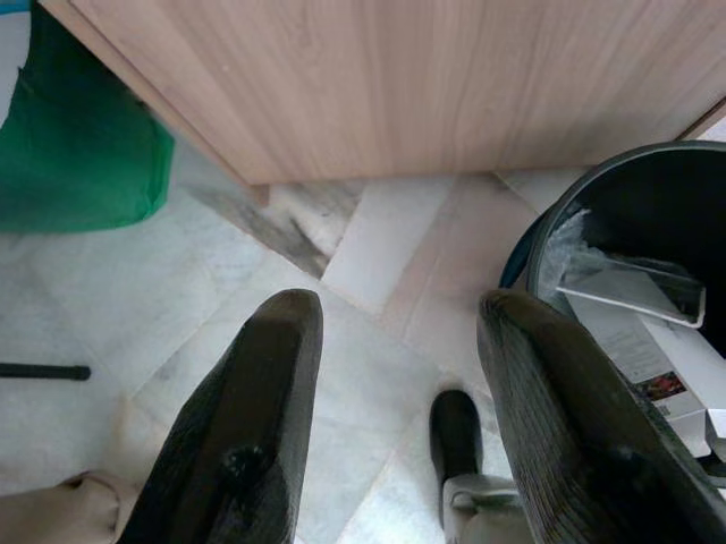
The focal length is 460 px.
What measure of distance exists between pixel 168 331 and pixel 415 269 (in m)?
0.413

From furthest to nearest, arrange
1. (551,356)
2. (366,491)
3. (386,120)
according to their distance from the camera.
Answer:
(366,491)
(386,120)
(551,356)

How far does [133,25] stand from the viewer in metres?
0.364

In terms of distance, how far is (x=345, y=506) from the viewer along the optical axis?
25.27 inches

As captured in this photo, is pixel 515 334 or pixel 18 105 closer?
pixel 515 334

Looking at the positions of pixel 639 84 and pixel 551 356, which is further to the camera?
pixel 639 84

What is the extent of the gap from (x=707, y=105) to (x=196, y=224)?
2.361 feet

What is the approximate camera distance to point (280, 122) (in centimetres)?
52.5

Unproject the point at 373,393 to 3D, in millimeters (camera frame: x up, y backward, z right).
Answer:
(-180, -676, 11)

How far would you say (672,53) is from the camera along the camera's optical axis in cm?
39.4

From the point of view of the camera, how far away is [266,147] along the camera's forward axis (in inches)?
23.46

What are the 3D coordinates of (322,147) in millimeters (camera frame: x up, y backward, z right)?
(162, -595, -57)

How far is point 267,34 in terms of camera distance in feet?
1.236

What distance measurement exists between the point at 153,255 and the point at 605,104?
700mm

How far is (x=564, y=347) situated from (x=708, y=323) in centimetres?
61.2

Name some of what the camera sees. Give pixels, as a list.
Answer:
- bin [635,226]
- green bag [81,137]

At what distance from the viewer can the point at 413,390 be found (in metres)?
0.671

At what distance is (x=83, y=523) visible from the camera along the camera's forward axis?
463 mm
